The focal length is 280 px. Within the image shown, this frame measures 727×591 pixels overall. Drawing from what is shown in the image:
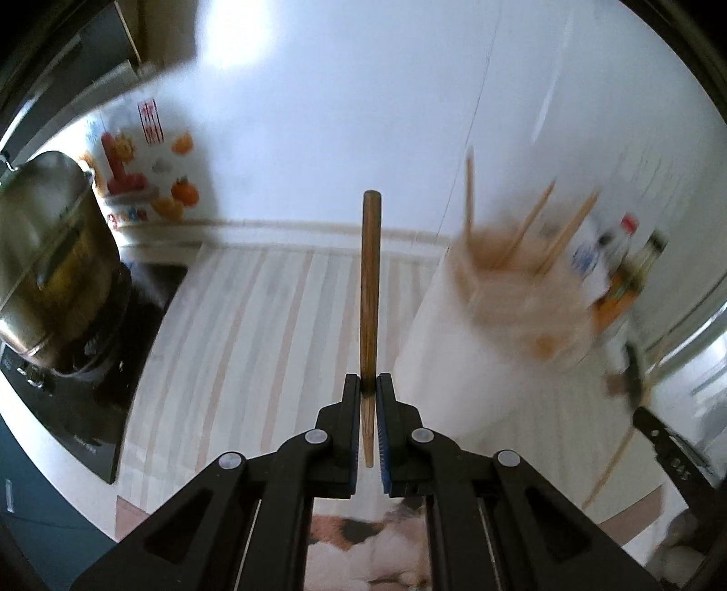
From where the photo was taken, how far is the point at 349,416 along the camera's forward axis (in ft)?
0.28

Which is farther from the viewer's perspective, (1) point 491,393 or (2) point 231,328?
(2) point 231,328

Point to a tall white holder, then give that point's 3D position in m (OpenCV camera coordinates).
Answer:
[477, 337], at (0.071, 0.017, 0.164)

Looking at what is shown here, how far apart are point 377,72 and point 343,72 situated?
39mm

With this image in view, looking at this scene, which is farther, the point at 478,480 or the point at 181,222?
the point at 181,222

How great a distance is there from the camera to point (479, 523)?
0.04 m

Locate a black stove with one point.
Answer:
[82, 400]

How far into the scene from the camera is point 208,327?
0.36 meters

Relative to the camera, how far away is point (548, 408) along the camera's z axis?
33.4 cm

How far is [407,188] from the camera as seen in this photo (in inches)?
14.45

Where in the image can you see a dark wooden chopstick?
[369, 282]

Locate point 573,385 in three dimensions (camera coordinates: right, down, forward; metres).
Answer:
(0.348, 0.128, 0.356)

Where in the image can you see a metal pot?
[50,268]

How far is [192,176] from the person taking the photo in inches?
13.65

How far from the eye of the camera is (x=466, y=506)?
0.05m

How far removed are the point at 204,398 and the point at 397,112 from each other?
43.6 centimetres

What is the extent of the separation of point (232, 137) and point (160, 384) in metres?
0.36

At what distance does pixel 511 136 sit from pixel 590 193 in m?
0.18

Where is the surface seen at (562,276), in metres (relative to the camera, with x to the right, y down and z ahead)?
(0.182, -0.031, 0.208)

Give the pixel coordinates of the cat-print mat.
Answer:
[364, 546]

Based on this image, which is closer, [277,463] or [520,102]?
[277,463]

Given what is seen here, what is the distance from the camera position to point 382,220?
421 millimetres
